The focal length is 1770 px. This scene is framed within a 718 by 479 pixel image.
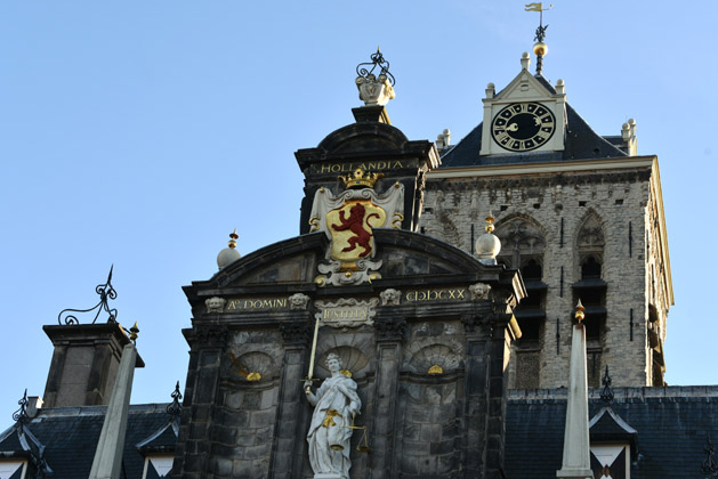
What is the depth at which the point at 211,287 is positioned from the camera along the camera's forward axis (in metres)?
35.6

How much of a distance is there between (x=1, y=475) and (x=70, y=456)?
1605 mm

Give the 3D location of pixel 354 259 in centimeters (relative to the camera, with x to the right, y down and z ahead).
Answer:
(-9, 40, 3566)

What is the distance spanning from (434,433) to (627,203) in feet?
94.1

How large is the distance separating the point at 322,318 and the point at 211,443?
10.8ft

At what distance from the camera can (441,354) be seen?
112 ft

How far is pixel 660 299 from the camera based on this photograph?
6443 cm

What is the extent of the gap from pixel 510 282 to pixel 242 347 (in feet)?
18.2

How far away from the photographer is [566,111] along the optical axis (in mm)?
65990

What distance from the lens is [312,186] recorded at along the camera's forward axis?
37536 millimetres

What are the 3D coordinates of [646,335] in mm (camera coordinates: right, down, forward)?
(9333, 3129, 57256)

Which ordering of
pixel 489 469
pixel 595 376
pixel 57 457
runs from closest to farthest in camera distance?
pixel 489 469 → pixel 57 457 → pixel 595 376

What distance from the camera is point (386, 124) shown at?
37582mm

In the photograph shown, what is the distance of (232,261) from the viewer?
119 feet

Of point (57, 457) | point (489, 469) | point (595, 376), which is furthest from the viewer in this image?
point (595, 376)

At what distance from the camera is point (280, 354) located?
1376 inches

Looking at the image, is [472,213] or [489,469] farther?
[472,213]

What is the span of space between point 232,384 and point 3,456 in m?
6.20

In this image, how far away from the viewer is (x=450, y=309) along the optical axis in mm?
34087

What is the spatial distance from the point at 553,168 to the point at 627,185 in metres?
2.65

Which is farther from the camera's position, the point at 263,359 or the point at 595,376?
the point at 595,376

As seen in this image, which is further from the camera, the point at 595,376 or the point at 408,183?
the point at 595,376

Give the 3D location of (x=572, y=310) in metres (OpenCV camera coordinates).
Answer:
(6.98, 2.33, 57.71)
